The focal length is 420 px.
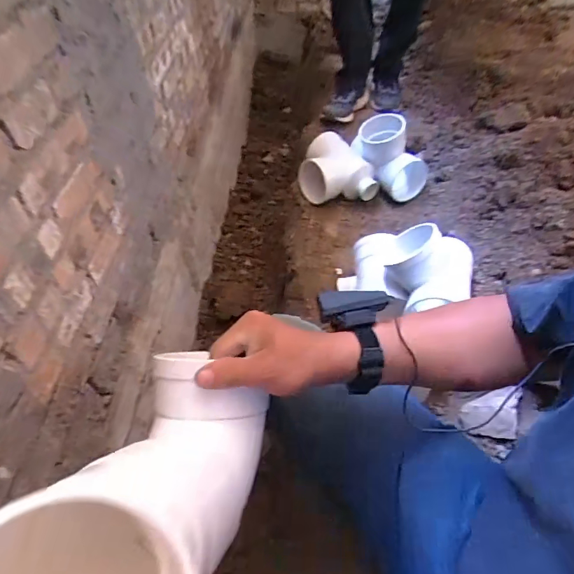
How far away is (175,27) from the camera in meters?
1.058

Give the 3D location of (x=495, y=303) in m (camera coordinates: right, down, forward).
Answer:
(0.212, 0.017, 0.429)

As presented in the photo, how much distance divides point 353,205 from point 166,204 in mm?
496

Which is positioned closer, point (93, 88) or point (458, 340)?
point (458, 340)

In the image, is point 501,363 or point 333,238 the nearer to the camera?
point 501,363

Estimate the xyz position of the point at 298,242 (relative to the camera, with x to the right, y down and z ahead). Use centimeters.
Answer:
(2.9, -11.2, 105.2)

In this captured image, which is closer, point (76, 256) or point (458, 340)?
point (458, 340)

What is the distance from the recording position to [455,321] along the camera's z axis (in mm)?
430

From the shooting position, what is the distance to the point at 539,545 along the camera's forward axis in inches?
16.97

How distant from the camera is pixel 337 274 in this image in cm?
100.3

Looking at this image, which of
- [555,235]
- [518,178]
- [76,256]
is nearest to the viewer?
[76,256]

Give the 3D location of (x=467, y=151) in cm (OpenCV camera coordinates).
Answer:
(48.7, -36.5, 113.6)

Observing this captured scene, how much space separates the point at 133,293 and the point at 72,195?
237mm

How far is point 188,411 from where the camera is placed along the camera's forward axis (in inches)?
14.86

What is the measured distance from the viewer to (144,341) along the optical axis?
2.800 feet

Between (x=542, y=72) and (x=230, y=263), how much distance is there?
1.257m

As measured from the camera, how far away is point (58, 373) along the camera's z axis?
1.979ft

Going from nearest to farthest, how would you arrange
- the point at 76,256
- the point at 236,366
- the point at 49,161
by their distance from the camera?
the point at 236,366, the point at 49,161, the point at 76,256

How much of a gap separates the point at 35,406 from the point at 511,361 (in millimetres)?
569

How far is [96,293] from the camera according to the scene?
0.699 meters

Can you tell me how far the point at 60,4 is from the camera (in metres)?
0.578

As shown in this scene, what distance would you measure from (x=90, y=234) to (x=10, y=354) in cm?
24.2

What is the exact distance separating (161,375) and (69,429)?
1.097 ft
